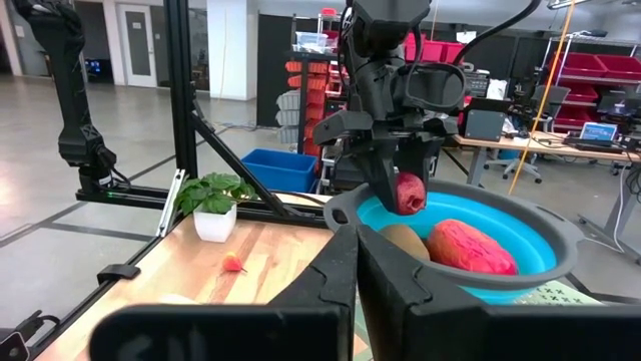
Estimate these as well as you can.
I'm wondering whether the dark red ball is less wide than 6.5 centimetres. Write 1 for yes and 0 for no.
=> 1
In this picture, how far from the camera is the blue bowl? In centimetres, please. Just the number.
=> 31.1
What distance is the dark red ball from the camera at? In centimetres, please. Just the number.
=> 33.4
